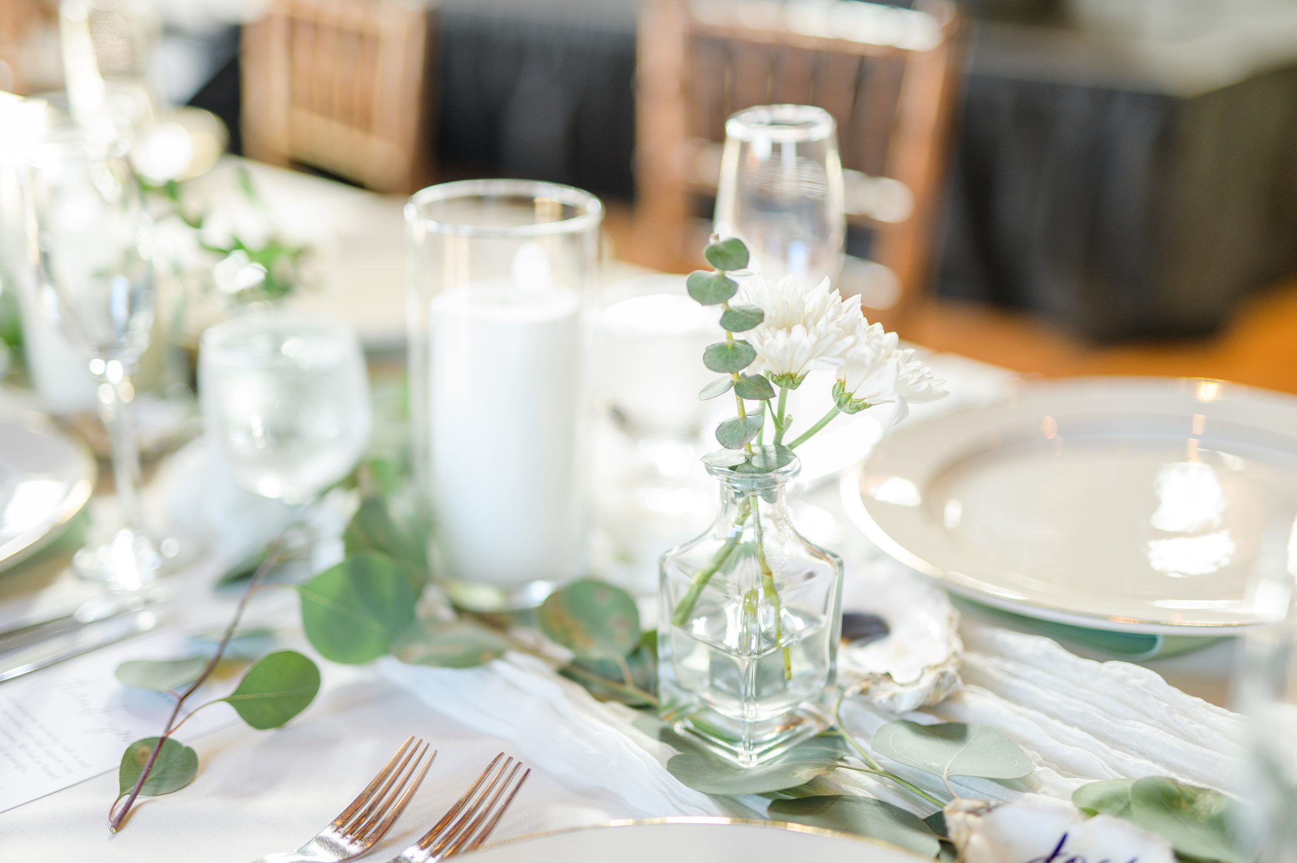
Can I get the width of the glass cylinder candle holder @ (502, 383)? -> 3.0in.
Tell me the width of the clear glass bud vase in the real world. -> 2.6in.
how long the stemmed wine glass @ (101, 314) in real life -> 8.0in.
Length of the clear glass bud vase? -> 4.3in.
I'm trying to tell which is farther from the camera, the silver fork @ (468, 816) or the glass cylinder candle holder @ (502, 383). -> The glass cylinder candle holder.
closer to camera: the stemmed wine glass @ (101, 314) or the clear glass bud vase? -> The clear glass bud vase.
